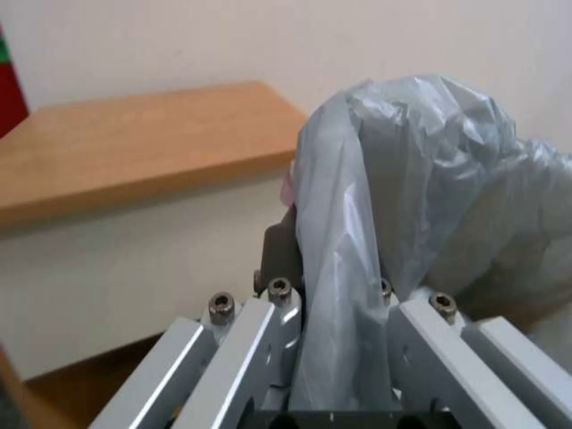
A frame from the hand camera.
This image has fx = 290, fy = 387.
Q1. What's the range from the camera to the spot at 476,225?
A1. 0.15 m

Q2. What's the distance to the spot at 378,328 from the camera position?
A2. 0.09 m

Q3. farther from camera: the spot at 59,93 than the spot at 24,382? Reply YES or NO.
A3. YES

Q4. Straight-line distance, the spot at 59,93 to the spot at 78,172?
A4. 0.31 m

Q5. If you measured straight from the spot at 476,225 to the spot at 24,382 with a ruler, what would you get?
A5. 0.44 m

